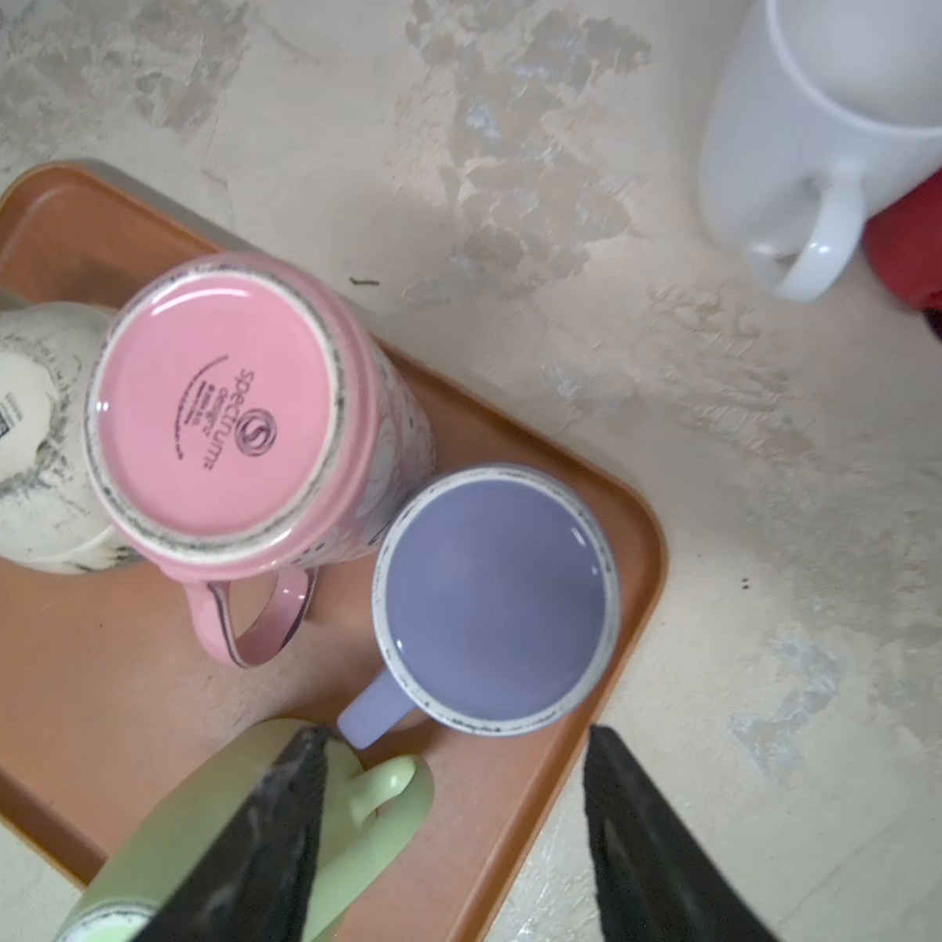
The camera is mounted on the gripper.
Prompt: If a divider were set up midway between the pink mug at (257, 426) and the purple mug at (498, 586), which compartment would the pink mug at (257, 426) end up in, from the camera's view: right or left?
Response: left

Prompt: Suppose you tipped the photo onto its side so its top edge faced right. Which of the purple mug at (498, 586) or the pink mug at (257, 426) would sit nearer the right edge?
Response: the pink mug

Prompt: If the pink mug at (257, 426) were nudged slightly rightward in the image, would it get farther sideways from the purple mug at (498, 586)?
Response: no

